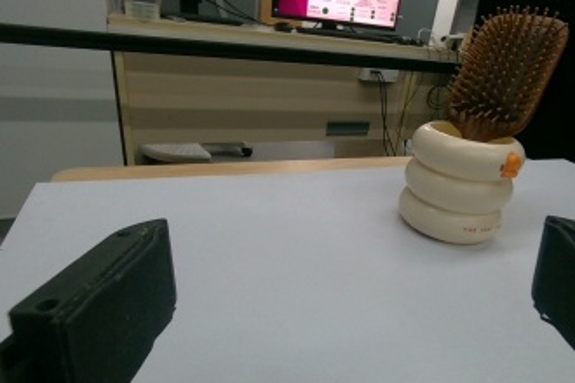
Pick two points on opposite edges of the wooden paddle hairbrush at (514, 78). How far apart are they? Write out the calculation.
Actual size: about 8.0 cm
Endpoints: (463, 55), (542, 92)
Size in pixels = sqrt((542 - 463)^2 + (92 - 55)^2) = 87 px
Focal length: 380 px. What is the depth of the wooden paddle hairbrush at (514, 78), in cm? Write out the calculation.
Distance from the camera = focal length * actual size / size in pixels = 380 * 8.0 / 87 = 34.9 cm
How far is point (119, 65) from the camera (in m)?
1.224
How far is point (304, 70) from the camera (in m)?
1.476
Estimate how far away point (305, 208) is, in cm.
39.1
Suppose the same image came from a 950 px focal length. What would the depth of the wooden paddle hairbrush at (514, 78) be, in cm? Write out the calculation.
Distance from the camera = focal length * actual size / size in pixels = 950 * 8.0 / 87 = 87.4 cm
